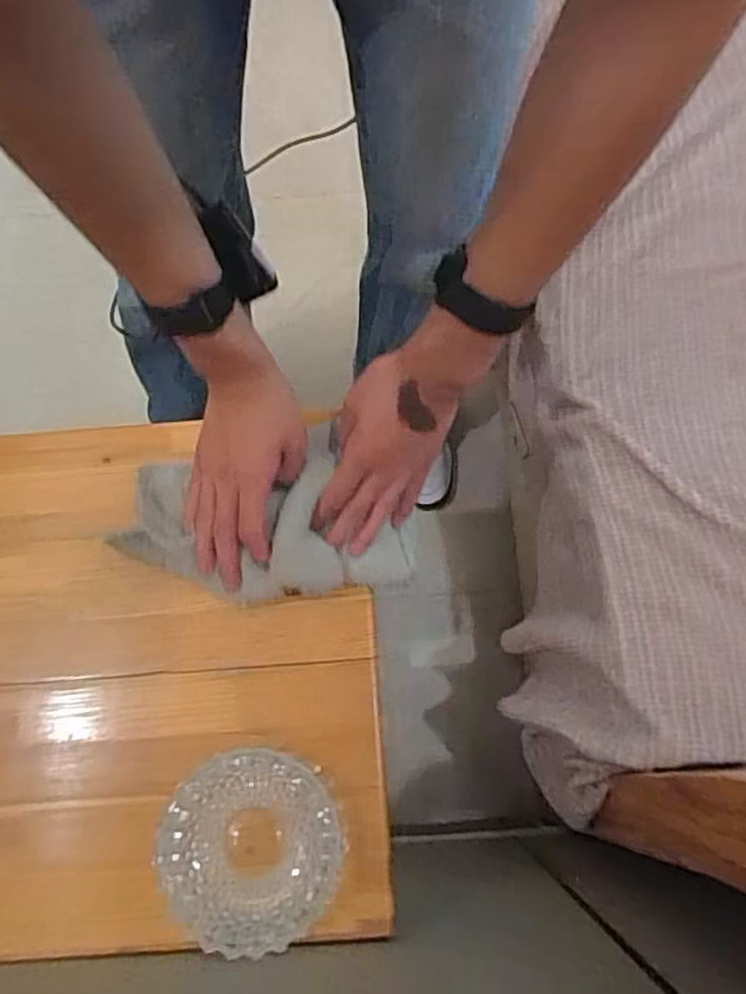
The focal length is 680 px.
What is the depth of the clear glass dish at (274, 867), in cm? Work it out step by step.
Edge pixels: (253, 747), (253, 960)
Actual size ≈ 14.9 cm
Size in pixels = 960 − 747 = 213 px
Depth = focal length × actual size ÷ size in pixels = 680 × 14.9 ÷ 213 = 47.6 cm
